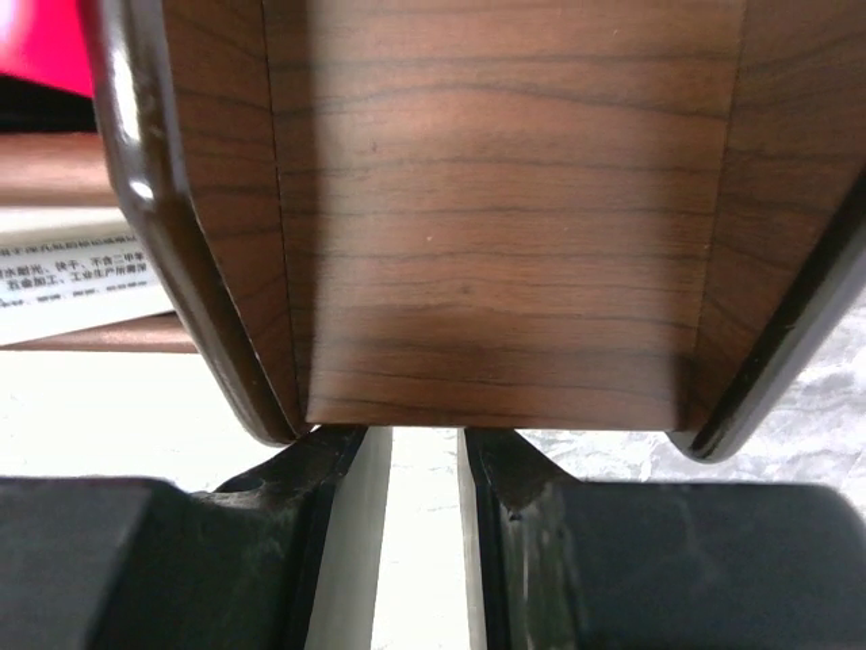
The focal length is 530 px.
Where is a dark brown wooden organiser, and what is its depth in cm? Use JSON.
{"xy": [536, 213], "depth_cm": 7.9}
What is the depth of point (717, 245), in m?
0.078
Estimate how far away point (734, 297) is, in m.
0.074
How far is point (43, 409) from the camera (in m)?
0.200
